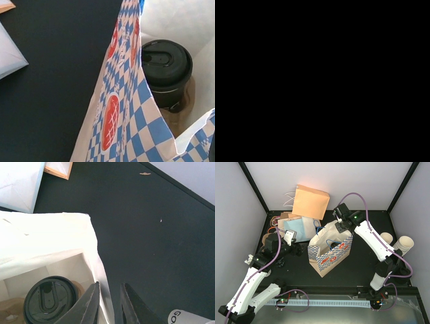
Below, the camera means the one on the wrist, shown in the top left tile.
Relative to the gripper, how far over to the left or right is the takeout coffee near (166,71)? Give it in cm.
right 9.0
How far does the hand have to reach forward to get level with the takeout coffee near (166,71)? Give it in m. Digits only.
0.226
